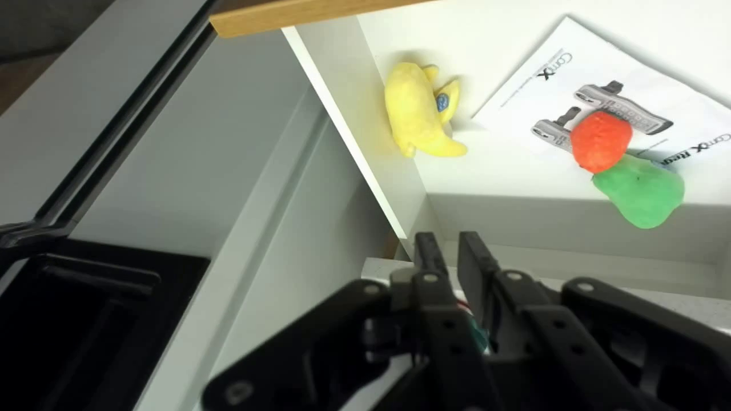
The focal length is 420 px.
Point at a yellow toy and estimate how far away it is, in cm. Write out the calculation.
Pixel: (414, 111)
Opposite edges: (418, 66), (429, 153)
Size in the image = √((429 − 418)² + (153 − 66)²) = 88 px
True size ≈ 8.9 cm
Distance = focal length × true size / size in the image = 420 × 8.9 / 88 = 42.5 cm
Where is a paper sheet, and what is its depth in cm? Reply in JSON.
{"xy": [548, 75], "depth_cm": 36.6}
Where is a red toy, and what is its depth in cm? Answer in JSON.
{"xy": [602, 141], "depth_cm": 36.7}
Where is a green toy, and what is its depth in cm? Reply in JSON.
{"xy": [642, 188], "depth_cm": 37.5}
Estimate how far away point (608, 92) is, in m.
0.360
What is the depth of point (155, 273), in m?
0.410
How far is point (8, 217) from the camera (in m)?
0.689
